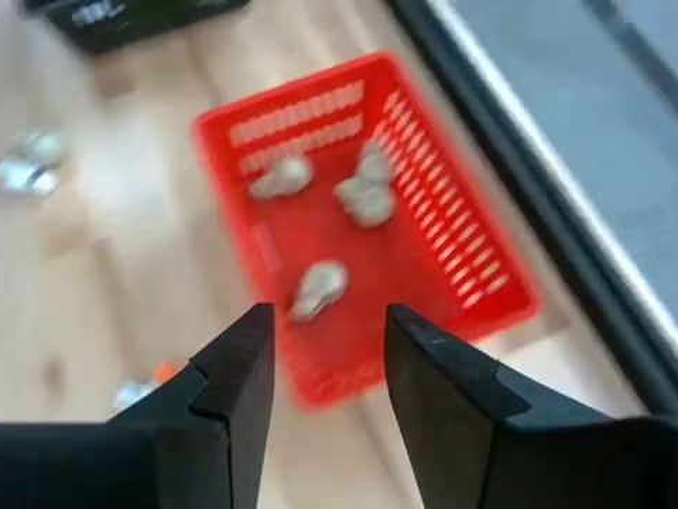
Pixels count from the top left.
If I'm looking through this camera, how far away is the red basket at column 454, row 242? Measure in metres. Approx. 0.245 m
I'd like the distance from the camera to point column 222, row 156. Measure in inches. Approx. 9.6 in
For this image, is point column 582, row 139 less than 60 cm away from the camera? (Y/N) N
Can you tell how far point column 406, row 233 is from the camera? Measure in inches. Approx. 10.6 in
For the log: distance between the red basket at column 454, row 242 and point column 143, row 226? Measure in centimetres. Approx. 17.8 cm
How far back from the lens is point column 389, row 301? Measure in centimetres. Approx. 25.5 cm
